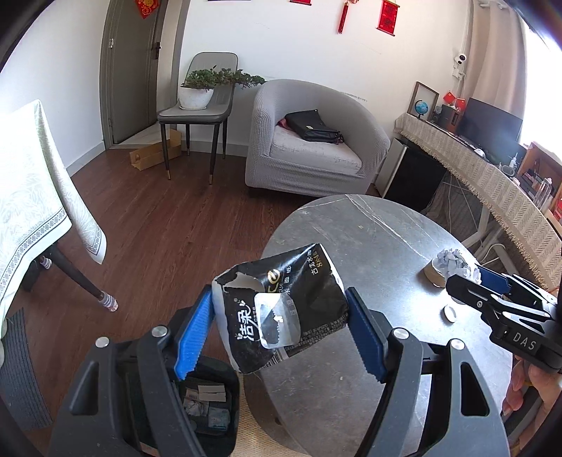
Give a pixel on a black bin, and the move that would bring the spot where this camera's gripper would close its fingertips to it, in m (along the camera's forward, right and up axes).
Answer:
[207, 411], offset (0.291, -0.198, -0.462)

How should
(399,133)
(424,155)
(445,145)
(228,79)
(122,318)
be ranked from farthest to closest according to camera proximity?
(399,133) > (424,155) > (228,79) > (445,145) > (122,318)

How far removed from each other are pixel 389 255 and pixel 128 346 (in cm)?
31.5

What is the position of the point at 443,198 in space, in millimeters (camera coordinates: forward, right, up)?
(1350, 1325, 276)

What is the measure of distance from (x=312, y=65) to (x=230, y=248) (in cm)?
131.4

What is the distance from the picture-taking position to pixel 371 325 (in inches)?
3.04

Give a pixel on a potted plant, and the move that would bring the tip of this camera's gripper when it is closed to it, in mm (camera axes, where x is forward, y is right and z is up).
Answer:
(200, 91), offset (849, -450, 839)

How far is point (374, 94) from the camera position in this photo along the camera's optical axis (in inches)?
48.89

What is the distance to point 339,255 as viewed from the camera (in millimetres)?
268

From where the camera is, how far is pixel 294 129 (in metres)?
1.166

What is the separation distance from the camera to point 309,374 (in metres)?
0.154

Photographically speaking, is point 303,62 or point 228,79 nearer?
point 228,79

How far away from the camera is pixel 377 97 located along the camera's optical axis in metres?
1.258

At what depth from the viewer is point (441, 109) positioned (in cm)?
113.1

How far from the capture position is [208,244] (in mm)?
921

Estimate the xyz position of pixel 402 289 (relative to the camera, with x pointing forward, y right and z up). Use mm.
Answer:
(241, 160, -73)

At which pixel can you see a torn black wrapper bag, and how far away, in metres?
[299, 281], 0.114 metres

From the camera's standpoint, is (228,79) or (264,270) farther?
(228,79)

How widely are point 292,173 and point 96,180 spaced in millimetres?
1411

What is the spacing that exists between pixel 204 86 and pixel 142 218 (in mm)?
772

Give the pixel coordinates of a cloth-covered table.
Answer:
(35, 196)

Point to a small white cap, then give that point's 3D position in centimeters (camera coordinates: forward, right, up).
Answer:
(449,312), at (21.9, 24.1, -11.3)

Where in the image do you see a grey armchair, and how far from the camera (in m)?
[310,156], 0.985 m
